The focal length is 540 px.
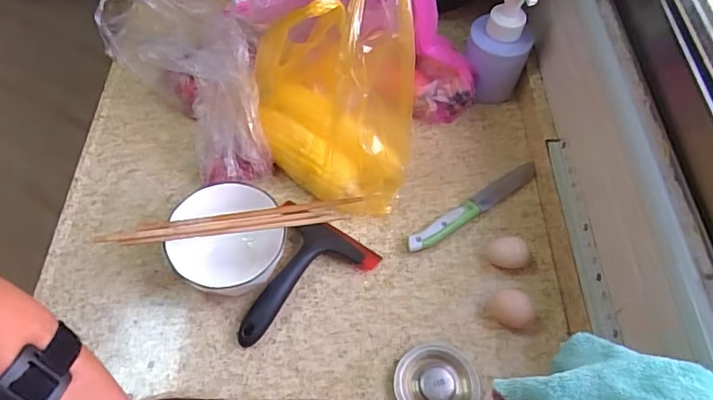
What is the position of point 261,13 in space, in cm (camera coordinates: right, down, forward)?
(-10.9, -21.5, 61.4)

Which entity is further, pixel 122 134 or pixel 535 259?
pixel 122 134

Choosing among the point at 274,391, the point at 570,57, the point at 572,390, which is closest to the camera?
the point at 572,390

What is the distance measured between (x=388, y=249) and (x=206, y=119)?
10.31 inches

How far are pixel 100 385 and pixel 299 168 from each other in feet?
1.155

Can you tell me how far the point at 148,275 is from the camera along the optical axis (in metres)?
0.599

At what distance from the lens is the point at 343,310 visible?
1.928 feet

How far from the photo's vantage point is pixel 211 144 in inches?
24.94

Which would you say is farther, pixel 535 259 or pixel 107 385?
pixel 535 259

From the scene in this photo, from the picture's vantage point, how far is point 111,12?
0.671m

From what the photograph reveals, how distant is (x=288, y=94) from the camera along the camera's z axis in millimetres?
662

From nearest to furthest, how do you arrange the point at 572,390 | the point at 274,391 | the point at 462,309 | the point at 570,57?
the point at 572,390, the point at 274,391, the point at 462,309, the point at 570,57

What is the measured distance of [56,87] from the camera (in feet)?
5.498

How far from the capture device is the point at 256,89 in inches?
24.15

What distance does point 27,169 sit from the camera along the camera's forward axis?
66.35 inches

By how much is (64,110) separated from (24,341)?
1.549 metres

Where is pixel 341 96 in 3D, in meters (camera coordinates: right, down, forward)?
(-0.016, -0.111, 0.574)

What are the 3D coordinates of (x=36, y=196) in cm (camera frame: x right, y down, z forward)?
(-101.9, -1.2, 168.0)

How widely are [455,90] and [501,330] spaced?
1.016 feet

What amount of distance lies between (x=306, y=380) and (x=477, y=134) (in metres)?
0.391

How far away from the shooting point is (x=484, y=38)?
0.701m

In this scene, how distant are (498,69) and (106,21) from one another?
0.515 m

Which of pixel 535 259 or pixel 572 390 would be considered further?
pixel 535 259
